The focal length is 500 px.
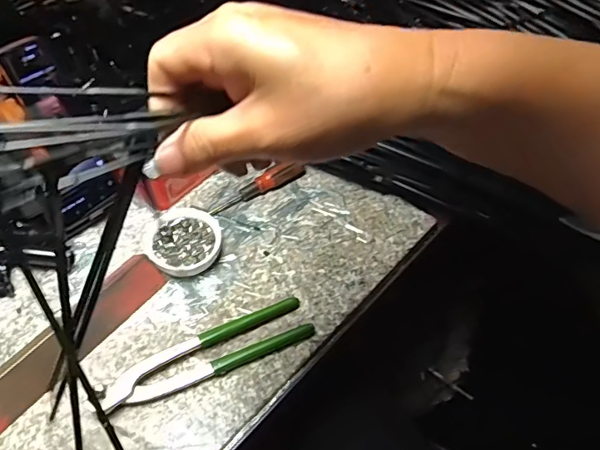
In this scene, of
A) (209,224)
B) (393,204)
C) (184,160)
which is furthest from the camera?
(393,204)

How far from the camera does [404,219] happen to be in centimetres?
55.6

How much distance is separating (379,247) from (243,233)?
14.5cm

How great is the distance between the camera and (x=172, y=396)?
41.5 cm

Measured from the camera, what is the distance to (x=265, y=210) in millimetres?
553

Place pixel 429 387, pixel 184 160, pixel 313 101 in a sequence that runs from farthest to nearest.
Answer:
pixel 429 387 → pixel 184 160 → pixel 313 101

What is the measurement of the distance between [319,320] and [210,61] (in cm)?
31.3

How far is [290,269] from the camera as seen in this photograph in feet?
1.65

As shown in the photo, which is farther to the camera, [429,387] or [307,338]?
[429,387]

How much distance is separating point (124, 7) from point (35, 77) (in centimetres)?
23.7

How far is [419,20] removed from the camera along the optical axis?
52.8 cm

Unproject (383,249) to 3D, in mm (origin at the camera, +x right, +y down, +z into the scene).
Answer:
(87, 26, 527)

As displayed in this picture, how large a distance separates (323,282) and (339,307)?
32 millimetres

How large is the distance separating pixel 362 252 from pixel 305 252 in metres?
0.06

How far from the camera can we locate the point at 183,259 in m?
0.49

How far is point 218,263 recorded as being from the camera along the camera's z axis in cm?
50.4

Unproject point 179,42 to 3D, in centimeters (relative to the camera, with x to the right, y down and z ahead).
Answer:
(-5.0, -7.5, 21.1)

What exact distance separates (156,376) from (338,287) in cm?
19.1

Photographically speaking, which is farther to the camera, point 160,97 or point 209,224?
point 209,224

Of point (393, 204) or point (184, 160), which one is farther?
point (393, 204)

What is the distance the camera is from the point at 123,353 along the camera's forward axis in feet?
1.44

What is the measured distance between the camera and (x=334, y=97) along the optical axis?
194 mm

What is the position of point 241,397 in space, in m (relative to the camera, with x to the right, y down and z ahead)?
(-0.050, 0.148, 0.417)
